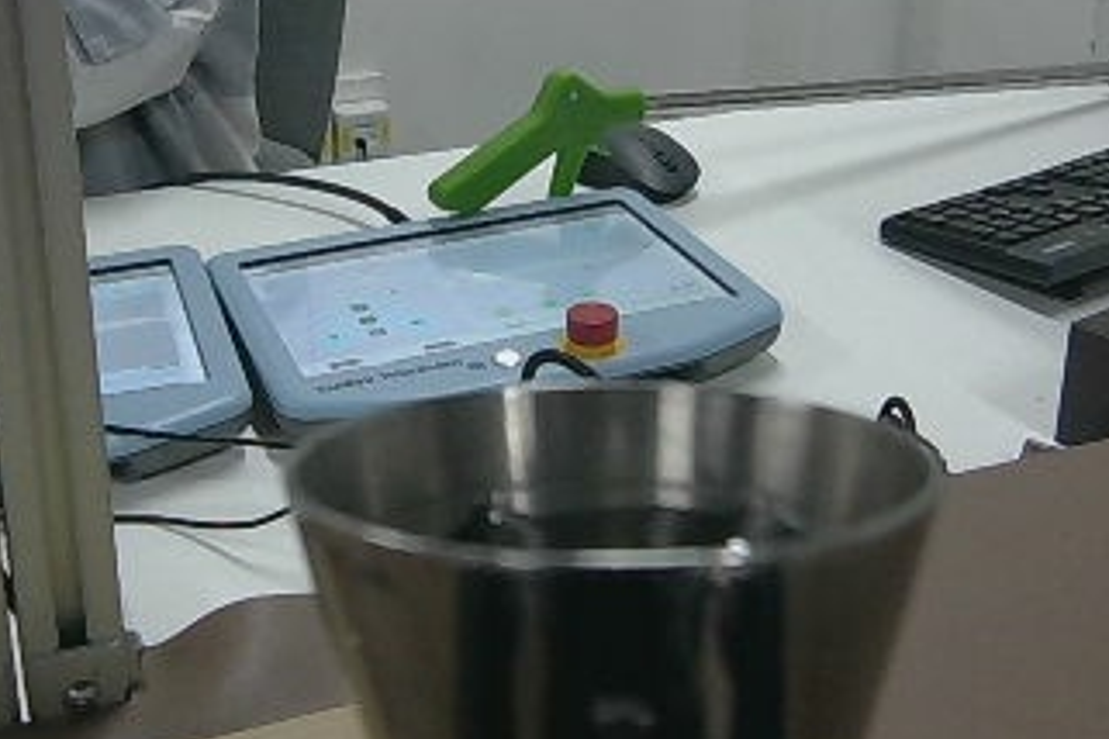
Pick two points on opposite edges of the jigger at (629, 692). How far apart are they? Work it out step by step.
Physical span ≈ 3.5 cm
Endpoints: (354, 692), (875, 692)
Span in pixels = 875 - 354 = 521 px
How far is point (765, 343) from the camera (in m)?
0.921
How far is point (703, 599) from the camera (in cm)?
9.5
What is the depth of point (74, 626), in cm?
47.8
